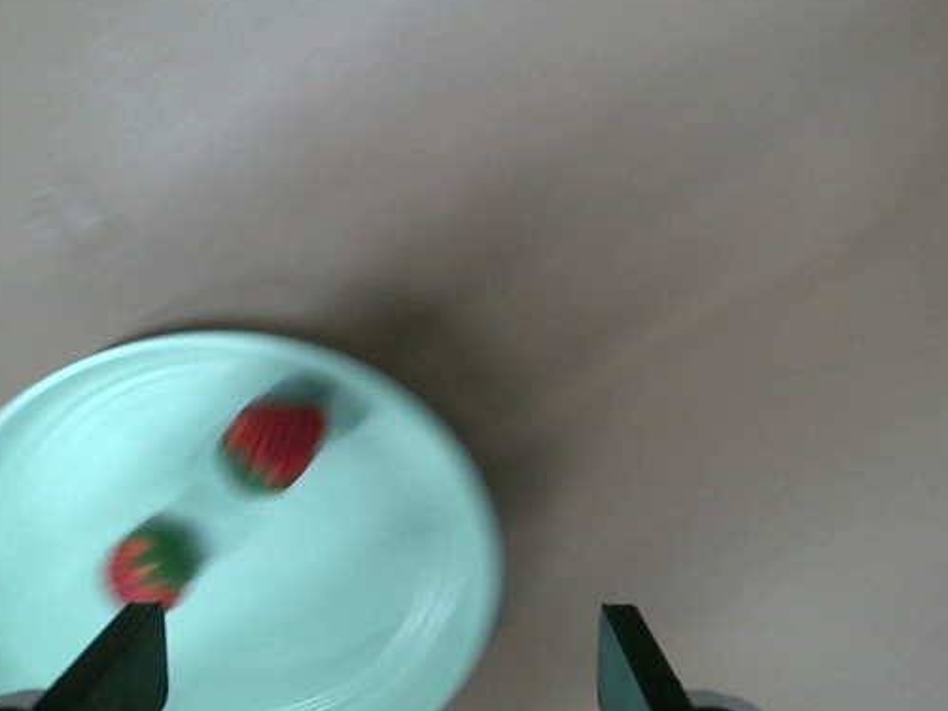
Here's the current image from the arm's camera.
[request] What is the camera-frame offset (left/right, up/down, forward/back) of the pale mint-green plate at column 335, row 623 relative to the red strawberry at column 271, row 439? Give it in cm. Positive means right and down and forward.
[reply] [1.5, 8.1, 4.8]
[request] Is the red strawberry at column 271, row 439 wider than 8 cm in width?
[reply] no
